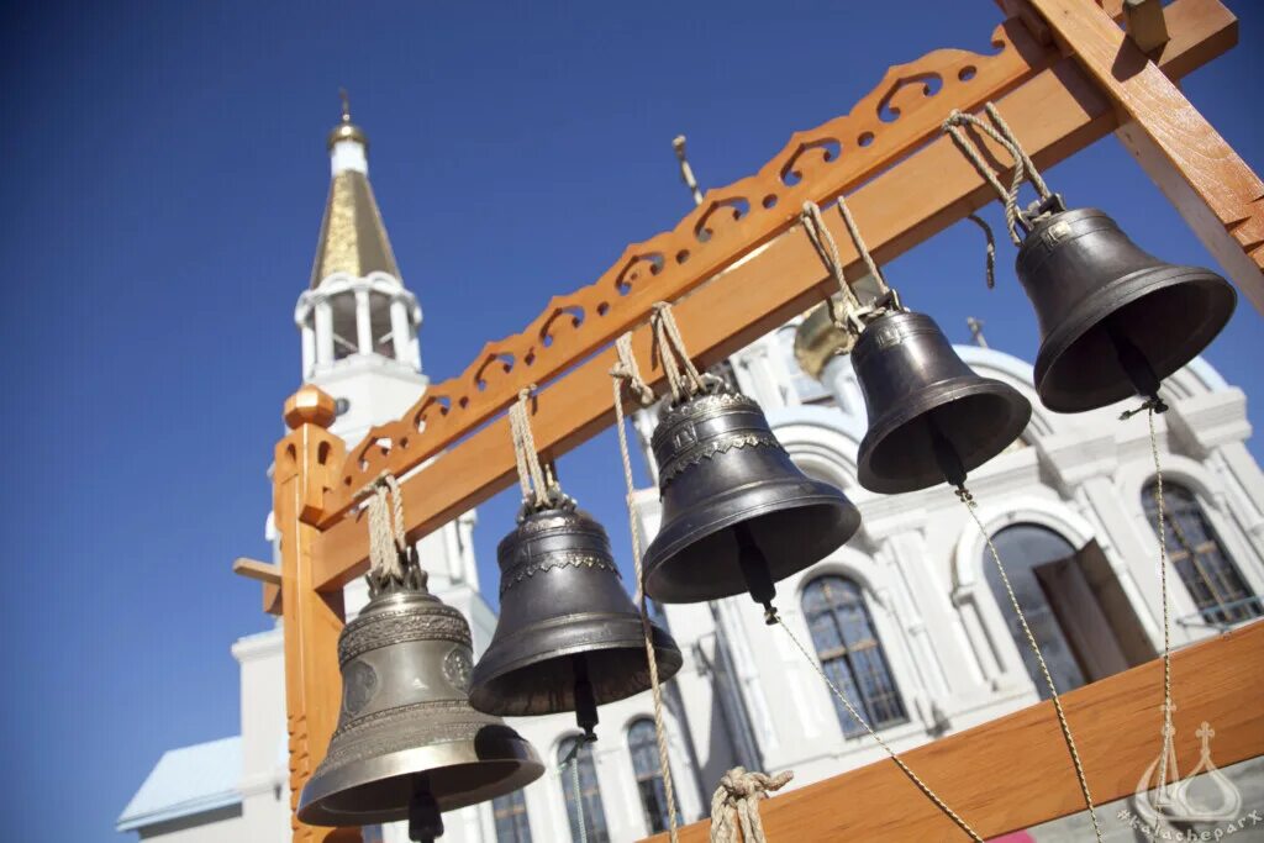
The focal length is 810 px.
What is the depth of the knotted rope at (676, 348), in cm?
259.8
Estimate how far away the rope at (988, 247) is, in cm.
251.4
